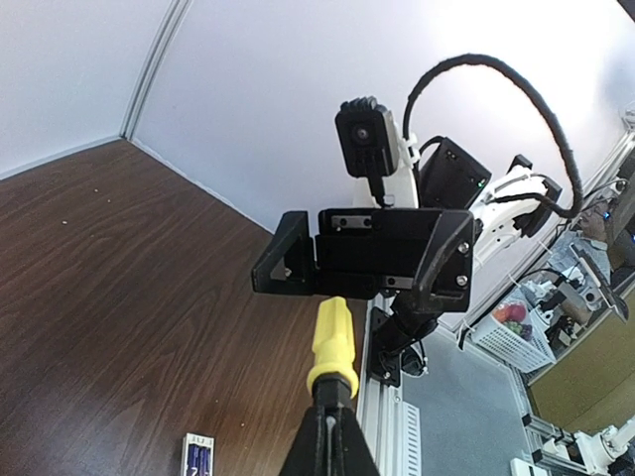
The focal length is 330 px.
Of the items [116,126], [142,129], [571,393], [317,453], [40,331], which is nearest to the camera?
[317,453]

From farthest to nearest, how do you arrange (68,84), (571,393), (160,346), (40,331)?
(571,393), (68,84), (160,346), (40,331)

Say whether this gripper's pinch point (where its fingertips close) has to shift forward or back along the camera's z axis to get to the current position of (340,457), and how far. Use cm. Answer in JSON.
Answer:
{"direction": "back", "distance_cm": 2.6}

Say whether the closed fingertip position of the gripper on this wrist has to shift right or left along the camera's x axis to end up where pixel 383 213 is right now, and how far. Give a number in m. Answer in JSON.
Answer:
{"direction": "right", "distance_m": 0.038}

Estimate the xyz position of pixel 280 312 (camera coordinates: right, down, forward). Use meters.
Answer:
(-0.077, 0.109, 0.549)

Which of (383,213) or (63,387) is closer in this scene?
(383,213)

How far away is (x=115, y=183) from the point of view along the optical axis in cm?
54.5

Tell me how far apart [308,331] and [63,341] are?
14.77 inches

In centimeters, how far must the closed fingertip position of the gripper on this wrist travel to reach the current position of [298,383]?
38.7

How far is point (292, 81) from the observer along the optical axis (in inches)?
25.11

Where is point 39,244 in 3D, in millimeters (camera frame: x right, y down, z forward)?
(-405, -5, 352)

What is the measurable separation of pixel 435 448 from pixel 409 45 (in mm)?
748

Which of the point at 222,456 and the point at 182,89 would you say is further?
the point at 182,89

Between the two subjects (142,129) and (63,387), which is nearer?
(63,387)

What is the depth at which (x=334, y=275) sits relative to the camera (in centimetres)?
25.4

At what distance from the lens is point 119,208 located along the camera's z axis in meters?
0.506

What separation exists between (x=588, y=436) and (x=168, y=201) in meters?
1.273

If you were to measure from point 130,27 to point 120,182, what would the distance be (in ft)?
1.084

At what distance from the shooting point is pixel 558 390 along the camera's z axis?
85.83 inches

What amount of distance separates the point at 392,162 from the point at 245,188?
0.594 metres

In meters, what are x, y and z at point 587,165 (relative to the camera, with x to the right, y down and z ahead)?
(0.607, -0.193, 0.597)

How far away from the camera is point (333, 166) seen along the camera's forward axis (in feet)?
2.302

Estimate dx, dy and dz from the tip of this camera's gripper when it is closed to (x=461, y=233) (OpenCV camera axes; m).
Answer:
(0.078, -0.061, 0.092)

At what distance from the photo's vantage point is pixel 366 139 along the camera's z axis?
21.0 cm

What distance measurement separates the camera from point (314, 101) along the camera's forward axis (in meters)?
0.650

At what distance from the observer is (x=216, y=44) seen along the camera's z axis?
24.39 inches

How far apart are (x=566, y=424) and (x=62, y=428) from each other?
9.570ft
